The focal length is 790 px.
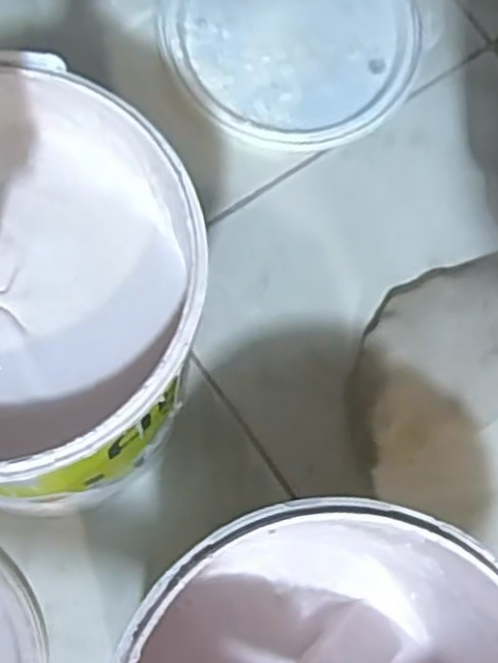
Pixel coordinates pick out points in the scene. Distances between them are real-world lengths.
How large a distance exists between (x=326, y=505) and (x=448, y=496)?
0.214 metres

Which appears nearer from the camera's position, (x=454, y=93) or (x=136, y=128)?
(x=136, y=128)

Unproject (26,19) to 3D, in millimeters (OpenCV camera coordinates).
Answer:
(-153, -208, 564)

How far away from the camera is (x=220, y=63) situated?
1.862ft

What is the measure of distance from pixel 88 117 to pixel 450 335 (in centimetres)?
24.6

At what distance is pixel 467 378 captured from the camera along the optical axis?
18.66 inches

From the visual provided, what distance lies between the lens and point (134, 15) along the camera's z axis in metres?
0.575

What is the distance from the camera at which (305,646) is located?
411mm

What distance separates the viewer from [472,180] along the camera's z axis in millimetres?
560

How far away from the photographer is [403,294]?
51.1cm

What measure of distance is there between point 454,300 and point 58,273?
25.3cm

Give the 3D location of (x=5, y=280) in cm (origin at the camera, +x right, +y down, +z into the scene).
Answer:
(-11.2, -2.2, 36.0)

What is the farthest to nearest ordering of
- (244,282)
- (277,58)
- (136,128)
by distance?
(277,58) > (244,282) > (136,128)

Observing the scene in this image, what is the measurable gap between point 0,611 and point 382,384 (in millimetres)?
264

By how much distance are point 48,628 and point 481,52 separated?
0.482m

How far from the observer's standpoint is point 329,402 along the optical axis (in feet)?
1.650

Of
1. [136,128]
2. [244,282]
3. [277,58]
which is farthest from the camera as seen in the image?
[277,58]

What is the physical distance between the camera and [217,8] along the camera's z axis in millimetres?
576

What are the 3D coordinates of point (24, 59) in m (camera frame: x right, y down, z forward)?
(-0.096, -0.113, 0.348)

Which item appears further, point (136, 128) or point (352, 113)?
point (352, 113)

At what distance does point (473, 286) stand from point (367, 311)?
6.5 centimetres

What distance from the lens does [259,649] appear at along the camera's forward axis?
0.410 m

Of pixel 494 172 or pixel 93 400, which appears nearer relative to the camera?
pixel 93 400
